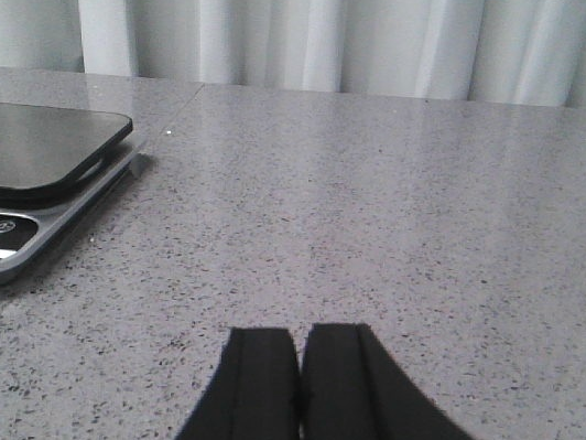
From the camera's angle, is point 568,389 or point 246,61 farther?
point 246,61

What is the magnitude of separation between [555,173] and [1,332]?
0.426 m

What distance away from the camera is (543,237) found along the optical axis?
1.177 feet

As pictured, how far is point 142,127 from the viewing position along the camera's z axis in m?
0.511

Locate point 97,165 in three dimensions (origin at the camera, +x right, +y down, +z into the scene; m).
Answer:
(-0.128, -0.035, 0.356)

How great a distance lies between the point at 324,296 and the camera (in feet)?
0.928

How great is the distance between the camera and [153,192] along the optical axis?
38.2 centimetres

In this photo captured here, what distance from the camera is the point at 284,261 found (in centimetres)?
31.1

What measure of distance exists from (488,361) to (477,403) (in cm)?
2.9

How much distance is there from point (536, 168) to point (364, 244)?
0.225 metres

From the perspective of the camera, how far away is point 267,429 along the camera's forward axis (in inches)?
3.04

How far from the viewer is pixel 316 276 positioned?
0.983 ft

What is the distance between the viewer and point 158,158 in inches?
17.38

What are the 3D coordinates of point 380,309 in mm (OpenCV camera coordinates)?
(44, 45, 276)

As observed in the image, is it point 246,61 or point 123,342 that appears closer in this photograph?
point 123,342

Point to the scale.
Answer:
(15,179)

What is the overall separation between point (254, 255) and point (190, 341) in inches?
3.23

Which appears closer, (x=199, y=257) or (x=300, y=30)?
(x=199, y=257)
